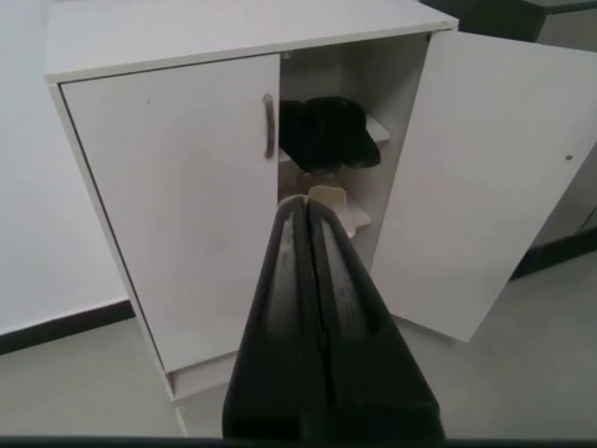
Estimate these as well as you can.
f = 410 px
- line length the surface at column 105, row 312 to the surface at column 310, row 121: 810 mm
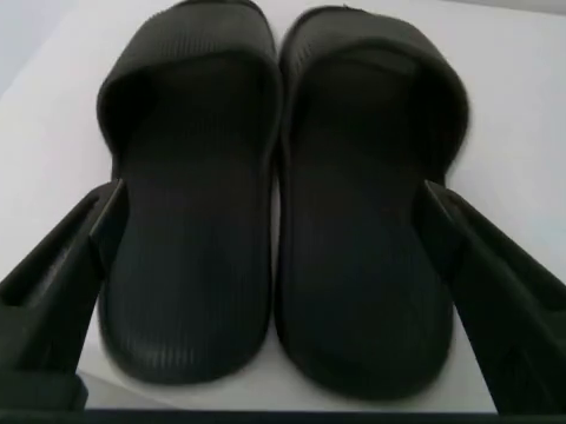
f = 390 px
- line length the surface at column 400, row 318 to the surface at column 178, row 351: 93 mm
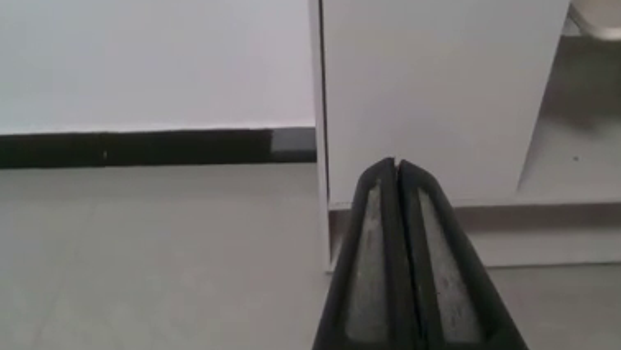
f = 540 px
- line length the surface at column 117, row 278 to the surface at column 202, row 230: 162 mm
